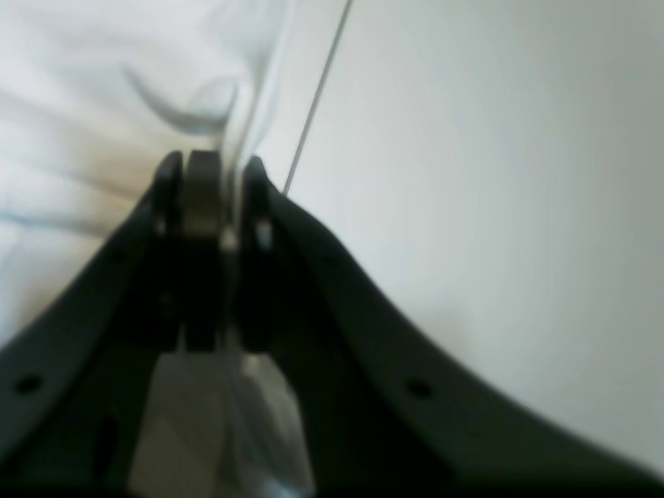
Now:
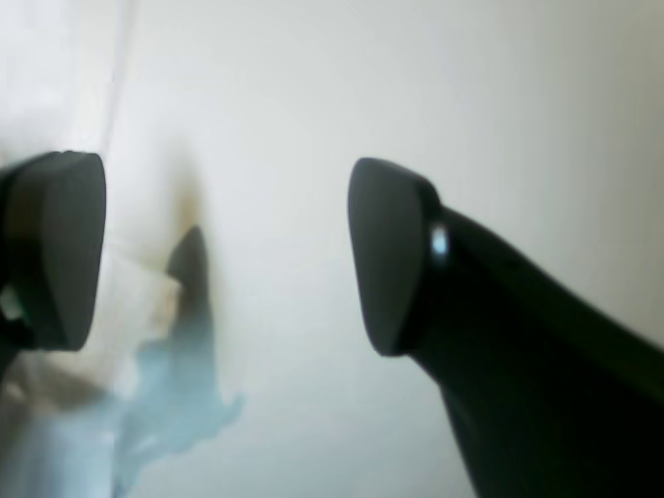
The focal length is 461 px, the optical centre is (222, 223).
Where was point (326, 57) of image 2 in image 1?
[535, 263]
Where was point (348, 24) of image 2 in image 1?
[574, 214]
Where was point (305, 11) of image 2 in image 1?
[501, 198]
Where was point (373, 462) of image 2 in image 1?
out of view
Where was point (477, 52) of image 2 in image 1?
out of view
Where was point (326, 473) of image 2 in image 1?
out of view
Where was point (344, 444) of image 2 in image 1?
out of view
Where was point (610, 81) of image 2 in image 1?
out of view
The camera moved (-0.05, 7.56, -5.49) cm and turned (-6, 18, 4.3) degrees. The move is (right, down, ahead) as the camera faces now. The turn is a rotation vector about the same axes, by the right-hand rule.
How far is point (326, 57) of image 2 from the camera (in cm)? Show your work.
In image 1: (535, 263)
Lens distortion: small
Corrected for the turn = (535, 263) rotated by (6, -18, -4.3) degrees = (356, 197)
Disparity in y = 197 - 57 = 140 px
Pixels from centre = 197 - 223 = -26 px
Depth = (focal length * move down - pixels from centre * move ahead) / disparity = (461 * 7.56 - (-26) * (-5.49)) / 140 = (3485.16 - 142.74) / 140 = 3342.42 / 140 = 23.9 cm
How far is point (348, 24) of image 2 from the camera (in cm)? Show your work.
In image 1: (574, 214)
Lens distortion: small
Corrected for the turn = (574, 214) rotated by (6, -18, -4.3) degrees = (383, 153)
Disparity in y = 153 - 24 = 129 px
Pixels from centre = 153 - 223 = -70 px
Depth = (focal length * move down - pixels from centre * move ahead) / disparity = (461 * 7.56 - (-70) * (-5.49)) / 129 = (3485.16 - 384.3) / 129 = 3100.86 / 129 = 24.0 cm
